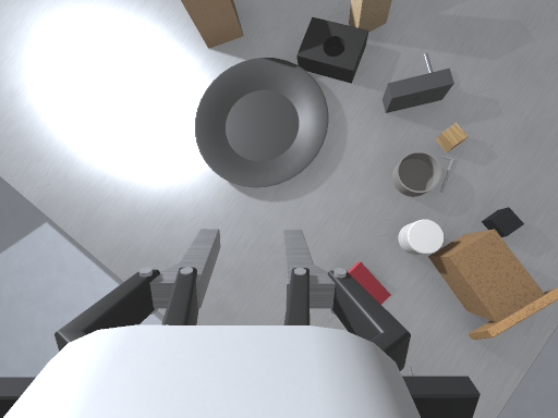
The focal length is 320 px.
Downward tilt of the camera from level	78°
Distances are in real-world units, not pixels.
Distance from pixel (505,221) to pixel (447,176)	3.2 inches
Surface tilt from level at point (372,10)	90°
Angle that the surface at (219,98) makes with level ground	21°
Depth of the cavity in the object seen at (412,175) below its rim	0.9 inches
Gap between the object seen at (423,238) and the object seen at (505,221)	2.5 inches
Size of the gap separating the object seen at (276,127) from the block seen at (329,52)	0.2 inches
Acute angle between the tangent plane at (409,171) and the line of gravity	90°
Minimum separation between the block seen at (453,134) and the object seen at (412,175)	1.1 inches
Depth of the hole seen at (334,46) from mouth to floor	0.8 inches
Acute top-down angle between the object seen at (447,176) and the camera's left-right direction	69°
